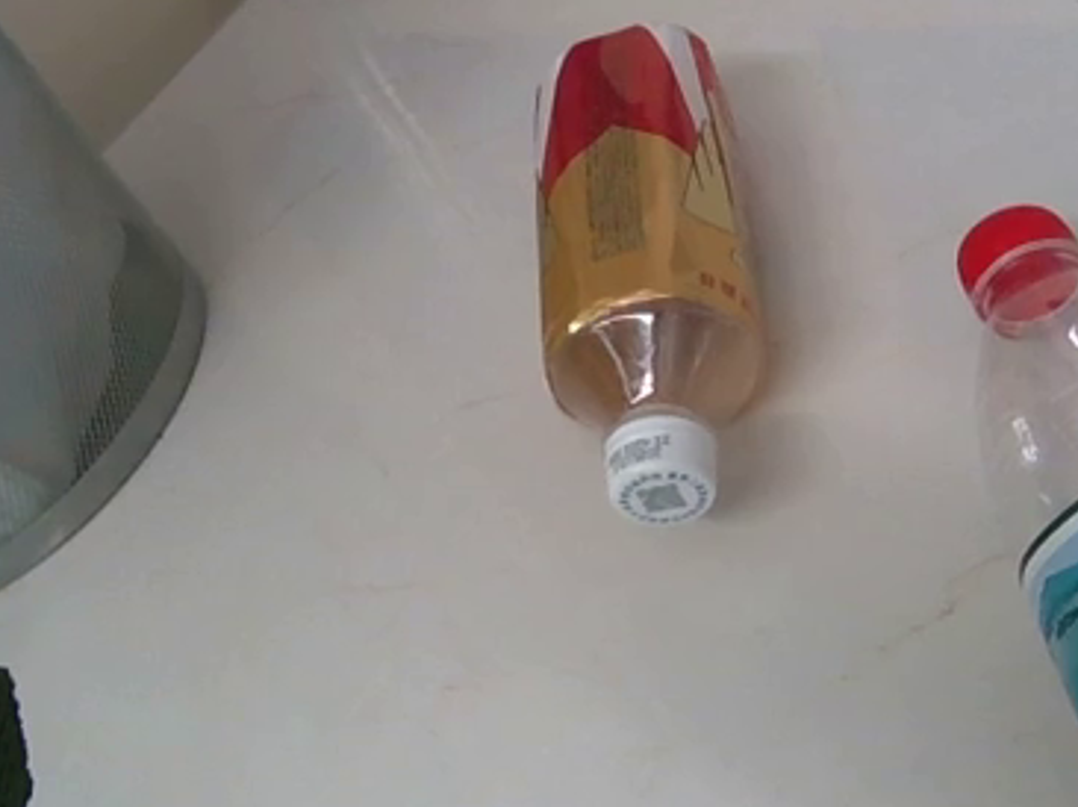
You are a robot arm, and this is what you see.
If a printed copy of the photo were rotated by 180 degrees twice, where would the red cap near (1023, 225) be, left or right?
[1] left
[2] right
2
Which has fewer pixel columns between it and the image's left edge: the red cap near (1023, 225) or the brown bottle near (649, 298)?
[1] the brown bottle
[2] the red cap
1
